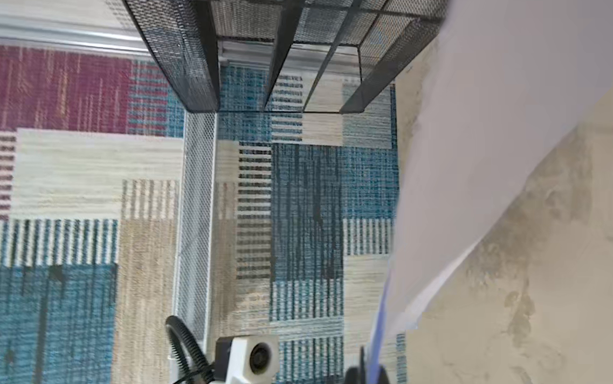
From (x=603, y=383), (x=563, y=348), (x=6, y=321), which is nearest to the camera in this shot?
(x=603, y=383)

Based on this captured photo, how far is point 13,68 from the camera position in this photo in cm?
69.8

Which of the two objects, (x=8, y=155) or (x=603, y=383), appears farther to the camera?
(x=8, y=155)

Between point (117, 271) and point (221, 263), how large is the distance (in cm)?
16.6

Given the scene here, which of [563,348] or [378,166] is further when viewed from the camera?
[378,166]

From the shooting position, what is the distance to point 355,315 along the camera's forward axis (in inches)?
28.66

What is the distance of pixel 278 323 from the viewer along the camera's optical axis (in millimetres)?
713

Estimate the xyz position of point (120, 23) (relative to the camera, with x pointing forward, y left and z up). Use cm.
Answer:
(67.5, 30.9, 27.0)

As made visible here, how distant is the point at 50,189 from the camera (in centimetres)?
68.7

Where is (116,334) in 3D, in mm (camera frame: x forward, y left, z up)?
(677, 309, -223)

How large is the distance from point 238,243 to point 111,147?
270mm

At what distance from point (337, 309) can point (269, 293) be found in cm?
13.5

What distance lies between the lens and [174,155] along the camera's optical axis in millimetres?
719

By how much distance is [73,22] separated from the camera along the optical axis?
677mm

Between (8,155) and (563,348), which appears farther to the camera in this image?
(8,155)

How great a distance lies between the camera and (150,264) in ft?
2.281

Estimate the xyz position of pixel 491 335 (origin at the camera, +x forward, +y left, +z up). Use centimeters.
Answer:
(40.4, -22.0, -15.8)

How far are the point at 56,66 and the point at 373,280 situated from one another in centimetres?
68.0

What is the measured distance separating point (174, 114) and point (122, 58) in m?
0.129

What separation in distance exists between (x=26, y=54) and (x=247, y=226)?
45.8 cm

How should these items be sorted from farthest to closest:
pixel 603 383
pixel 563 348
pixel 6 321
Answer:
1. pixel 6 321
2. pixel 563 348
3. pixel 603 383

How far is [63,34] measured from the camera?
2.270 feet

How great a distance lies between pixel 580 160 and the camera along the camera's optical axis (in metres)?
0.278
